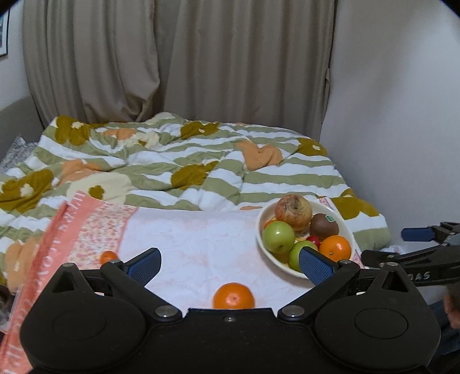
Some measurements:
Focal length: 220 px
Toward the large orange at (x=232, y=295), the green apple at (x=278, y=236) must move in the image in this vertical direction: down.
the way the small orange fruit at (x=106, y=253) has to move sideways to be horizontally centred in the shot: right.
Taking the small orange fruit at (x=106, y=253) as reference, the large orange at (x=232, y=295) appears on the right side in the photo.
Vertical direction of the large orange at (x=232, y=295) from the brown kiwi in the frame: down
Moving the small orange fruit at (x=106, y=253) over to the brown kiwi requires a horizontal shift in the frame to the right.
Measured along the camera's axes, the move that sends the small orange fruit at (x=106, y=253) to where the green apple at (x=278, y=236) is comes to 0.289 m right, 0.034 m up and 0.016 m forward.
